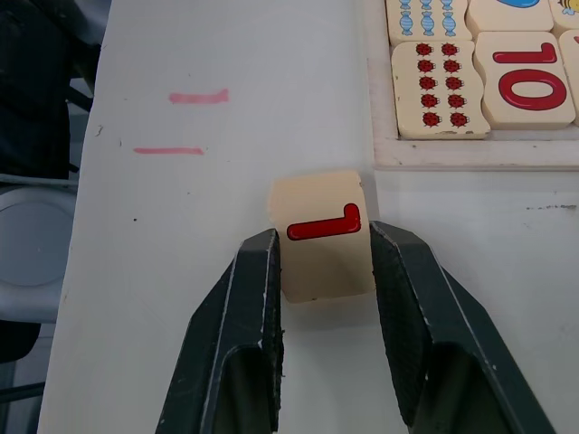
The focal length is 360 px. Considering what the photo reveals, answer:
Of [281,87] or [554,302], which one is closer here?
[554,302]

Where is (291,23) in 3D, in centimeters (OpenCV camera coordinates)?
(0.0, -7.2, 13.2)

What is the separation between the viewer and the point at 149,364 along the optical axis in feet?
0.321

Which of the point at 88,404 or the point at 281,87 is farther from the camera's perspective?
the point at 281,87

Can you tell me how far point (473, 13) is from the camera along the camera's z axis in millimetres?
126

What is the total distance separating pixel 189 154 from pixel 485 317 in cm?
9.5

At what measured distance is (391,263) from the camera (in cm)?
8.2

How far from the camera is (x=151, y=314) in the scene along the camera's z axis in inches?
4.02

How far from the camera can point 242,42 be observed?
0.130m

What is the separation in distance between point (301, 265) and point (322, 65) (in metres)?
0.072

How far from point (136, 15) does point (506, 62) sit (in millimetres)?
136

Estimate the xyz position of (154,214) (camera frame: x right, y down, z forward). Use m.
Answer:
(-0.043, 0.000, 0.111)

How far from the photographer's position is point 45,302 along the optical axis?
24.4 centimetres

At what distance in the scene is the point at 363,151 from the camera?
0.376 ft

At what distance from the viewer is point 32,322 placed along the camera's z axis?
0.257 metres

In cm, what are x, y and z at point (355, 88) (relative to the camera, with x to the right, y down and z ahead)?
(2.2, -4.4, 12.2)

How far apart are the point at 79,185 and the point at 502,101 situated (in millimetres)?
141

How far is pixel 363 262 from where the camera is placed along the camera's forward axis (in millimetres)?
98

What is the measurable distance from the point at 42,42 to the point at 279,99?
8.62 inches

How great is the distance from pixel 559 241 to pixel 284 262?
0.267 ft
